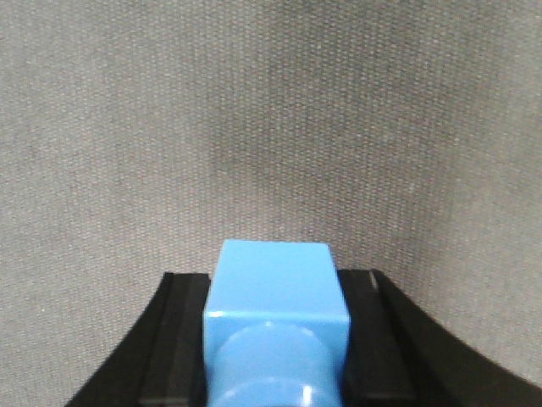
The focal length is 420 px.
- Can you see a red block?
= No.
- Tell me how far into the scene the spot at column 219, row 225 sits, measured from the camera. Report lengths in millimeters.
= 179
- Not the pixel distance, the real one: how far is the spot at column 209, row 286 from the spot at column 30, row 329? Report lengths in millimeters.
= 139
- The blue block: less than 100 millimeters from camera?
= Yes.
